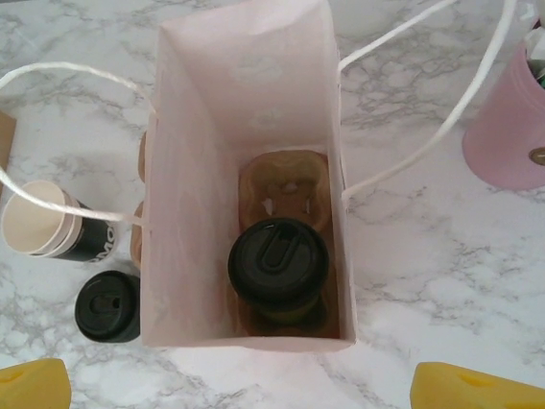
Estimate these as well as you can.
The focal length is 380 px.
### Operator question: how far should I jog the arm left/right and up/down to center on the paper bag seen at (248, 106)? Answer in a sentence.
I'd say 0.2 in right and 1.3 in up.

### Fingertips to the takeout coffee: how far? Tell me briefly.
Around 9.0 in to the takeout coffee.

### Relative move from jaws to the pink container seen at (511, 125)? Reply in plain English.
To get to the pink container: 9.4 in right, 0.8 in up and 10.7 in forward.

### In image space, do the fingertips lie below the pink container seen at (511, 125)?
Yes.

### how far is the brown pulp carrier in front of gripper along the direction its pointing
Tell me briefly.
Still 15.2 in.

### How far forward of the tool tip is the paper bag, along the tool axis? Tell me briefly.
Still 11.5 in.

